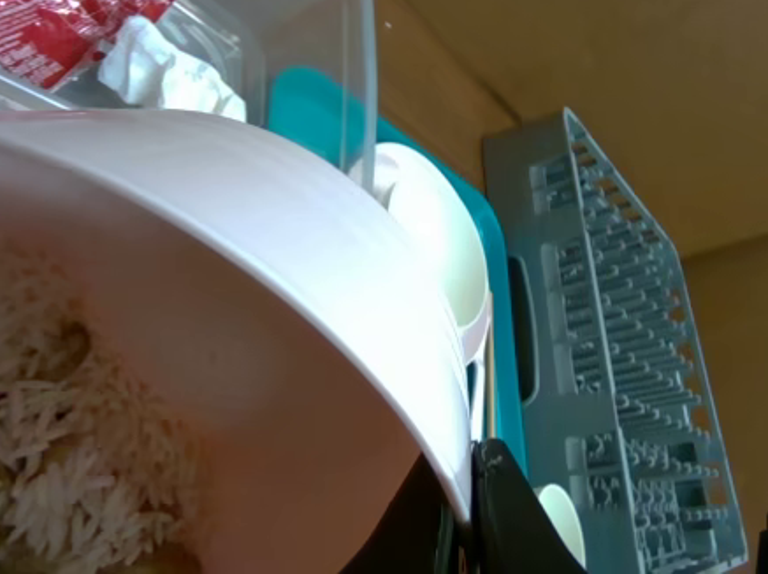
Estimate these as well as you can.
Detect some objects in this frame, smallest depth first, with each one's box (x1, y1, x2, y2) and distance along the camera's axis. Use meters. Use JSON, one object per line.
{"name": "white crumpled tissue", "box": [98, 16, 246, 121], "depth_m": 0.260}
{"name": "teal tray", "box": [267, 68, 527, 474], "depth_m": 0.406}
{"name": "white cup", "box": [373, 142, 492, 441], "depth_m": 0.497}
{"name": "gray dish rack", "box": [485, 109, 747, 574], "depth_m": 0.648}

